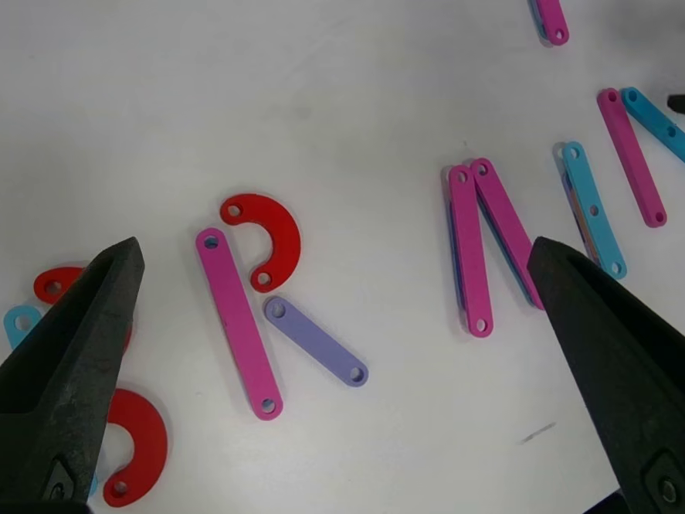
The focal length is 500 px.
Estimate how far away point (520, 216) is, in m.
0.40
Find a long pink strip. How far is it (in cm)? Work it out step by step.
Pixel: (458, 178)
Endpoints: (459, 166), (480, 337)
Size in pixels = √((480 − 459)² + (337 − 166)²) = 172 px
True size ≈ 13.1 cm
Depth = focal length × true size / size in pixels = 500 × 13.1 / 172 = 38.1 cm
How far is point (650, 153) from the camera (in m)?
0.44
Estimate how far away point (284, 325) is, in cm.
33.9
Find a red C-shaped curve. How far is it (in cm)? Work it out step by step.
Pixel: (132, 414)
Endpoints: (133, 502), (139, 395)
Size in pixels = √((139 − 133)² + (502 − 395)²) = 107 px
True size ≈ 6.4 cm
Depth = focal length × true size / size in pixels = 500 × 6.4 / 107 = 29.9 cm
